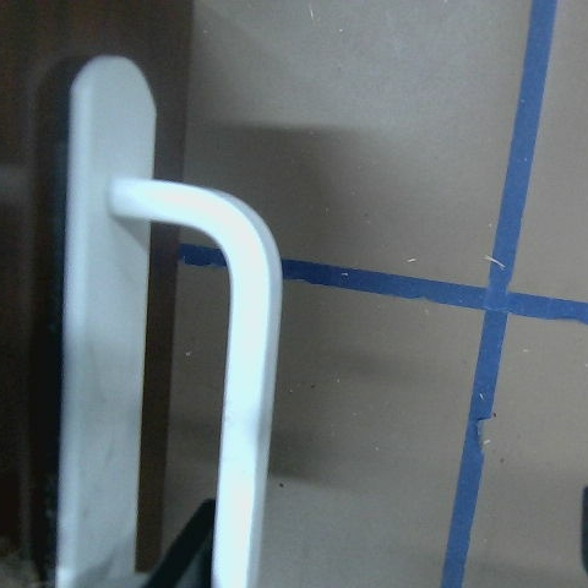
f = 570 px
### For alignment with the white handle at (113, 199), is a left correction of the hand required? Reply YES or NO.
YES

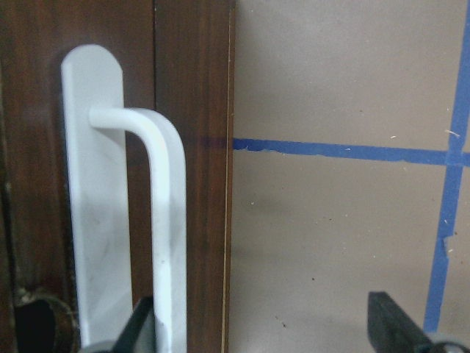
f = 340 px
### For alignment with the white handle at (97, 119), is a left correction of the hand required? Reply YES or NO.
YES

